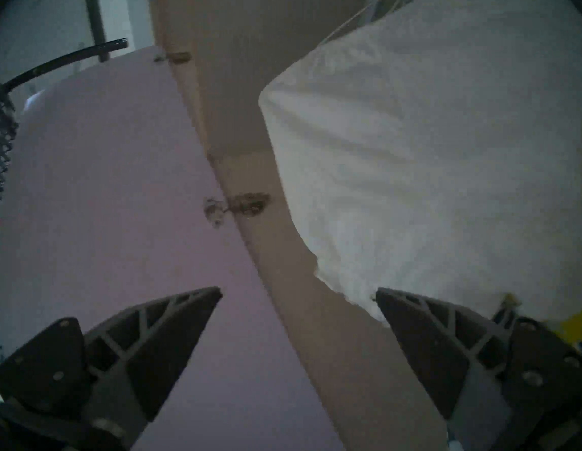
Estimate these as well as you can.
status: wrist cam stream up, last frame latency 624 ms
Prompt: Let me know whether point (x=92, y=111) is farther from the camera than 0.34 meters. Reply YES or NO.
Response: YES

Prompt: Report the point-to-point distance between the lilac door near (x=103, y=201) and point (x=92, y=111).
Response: Approximately 0.28 meters

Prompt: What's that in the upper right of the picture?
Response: It's a piece of white, slightly wrinkled fabric.

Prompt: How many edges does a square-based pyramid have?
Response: 8 edges

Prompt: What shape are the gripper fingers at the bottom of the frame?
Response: They're roughly triangular, tapering to a point at the tip.

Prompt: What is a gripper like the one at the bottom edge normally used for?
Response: Grasping and holding objects

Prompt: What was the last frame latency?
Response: 624 ms

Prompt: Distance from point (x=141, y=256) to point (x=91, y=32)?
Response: Approximately 1.99 meters

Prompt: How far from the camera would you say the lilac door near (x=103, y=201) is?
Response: Approximately 0.42 meters

